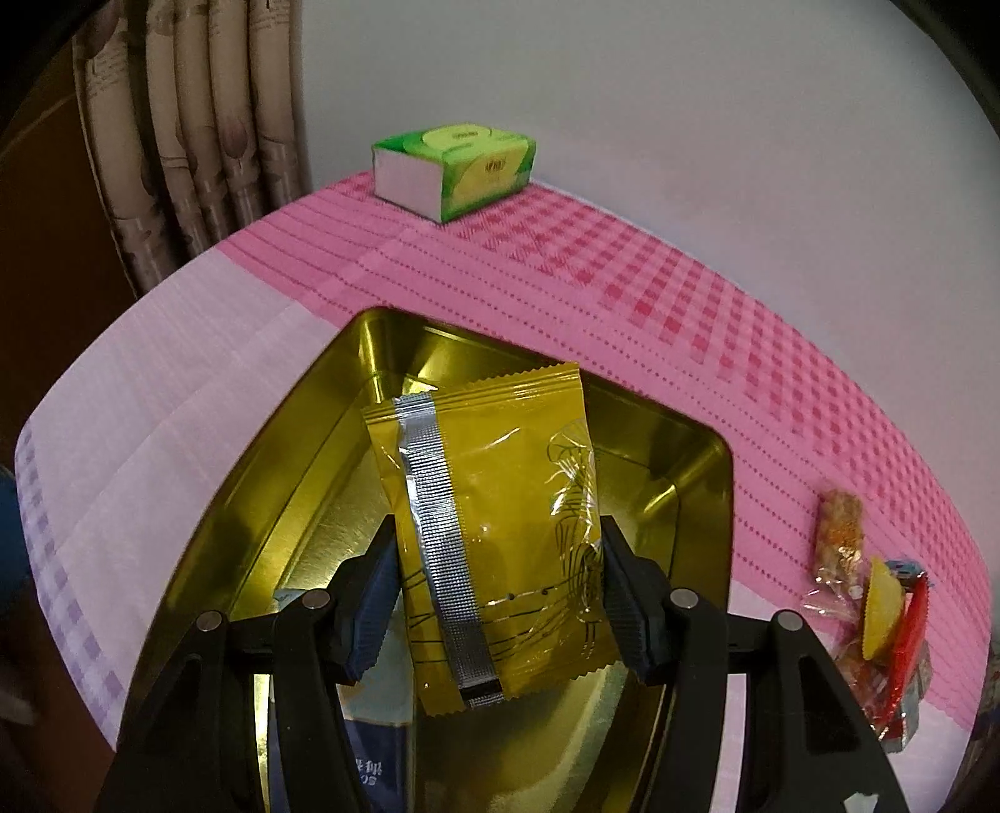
Which is nearer to us in this shot, the green tissue box seen at <457, 166> or the open gold tin seen at <300, 451>?
=> The open gold tin.
3 inches wide hole, the yellow snack packet seen at <494, 513> pass or not
=> Yes.
Compute the norm of the vector from the open gold tin seen at <300, 451> to the yellow snack packet seen at <494, 513>.
=> 3.6 inches.
